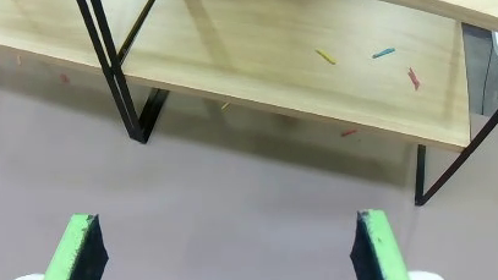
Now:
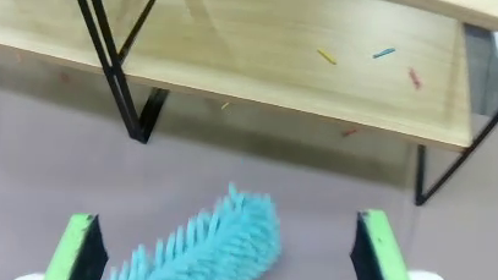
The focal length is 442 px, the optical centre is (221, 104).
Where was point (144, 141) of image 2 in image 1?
[144, 141]
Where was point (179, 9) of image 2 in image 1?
[178, 9]
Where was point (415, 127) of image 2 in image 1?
[414, 127]
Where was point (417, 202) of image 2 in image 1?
[417, 202]
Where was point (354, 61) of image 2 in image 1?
[353, 62]
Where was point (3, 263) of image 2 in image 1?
[2, 264]
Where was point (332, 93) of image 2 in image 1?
[331, 93]
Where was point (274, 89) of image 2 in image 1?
[273, 90]
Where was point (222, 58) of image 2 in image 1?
[221, 58]
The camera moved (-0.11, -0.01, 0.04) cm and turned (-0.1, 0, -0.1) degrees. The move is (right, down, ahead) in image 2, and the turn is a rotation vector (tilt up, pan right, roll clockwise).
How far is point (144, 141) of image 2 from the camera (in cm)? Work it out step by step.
In image 1: (144, 141)
Lens distortion: small
Without the rotation = (144, 141) rotated by (0.1, 0, 0.1) degrees = (144, 140)
Shift in y = 140 − 141 = -1 px, too small to triangulate
Depth by eye ≈ 61.4 cm
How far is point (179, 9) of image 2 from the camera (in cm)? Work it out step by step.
In image 1: (178, 9)
Lens distortion: small
Without the rotation = (178, 9) rotated by (0.1, 0, 0.1) degrees = (178, 8)
Shift in x = 178 − 179 = -1 px, too small to triangulate
Depth by eye ≈ 53.6 cm
